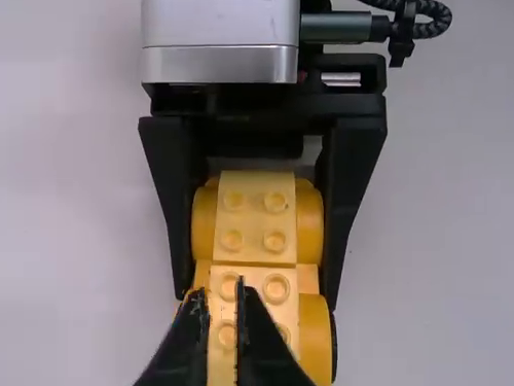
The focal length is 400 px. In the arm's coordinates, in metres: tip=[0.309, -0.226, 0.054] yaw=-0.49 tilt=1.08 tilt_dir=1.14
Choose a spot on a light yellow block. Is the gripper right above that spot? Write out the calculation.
Light yellow block: at (256, 209)
Spot straight below the gripper: (231, 350)
Error right in the image ~ 0.012 m
Error up in the image ~ 0.052 m
Image right, in the arm's axes = (cos(yaw), sin(yaw)) = (cos(-0.49), sin(-0.49)) = (0.882, -0.471)
Image up, in the arm's axes = (-sin(yaw), cos(yaw)) = (0.471, 0.882)
Move = error right * image right + error up * image up = 0.012 * (0.882, -0.471) + 0.052 * (0.471, 0.882) = (0.035, 0.040) m
New position = tip + move = (0.309, -0.226) + (0.035, 0.040) = (0.344, -0.186) m
Distance to move = sqrt(0.035**2 + 0.040**2) = 0.053 m
Lined up (within 0.02 m)? 0.053 >= 0.02, so no
